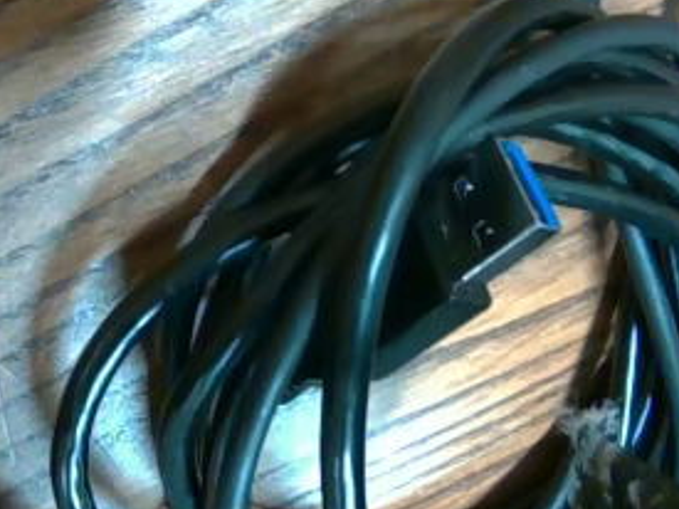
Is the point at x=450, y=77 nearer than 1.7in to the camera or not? No.
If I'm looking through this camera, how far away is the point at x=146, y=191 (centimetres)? Around 10.5cm.
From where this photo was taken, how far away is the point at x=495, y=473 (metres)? Around 0.158m.
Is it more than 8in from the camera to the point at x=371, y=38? No.
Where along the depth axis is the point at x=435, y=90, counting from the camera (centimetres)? Around 9.2cm.
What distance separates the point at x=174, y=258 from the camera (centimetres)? Around 10.5cm.
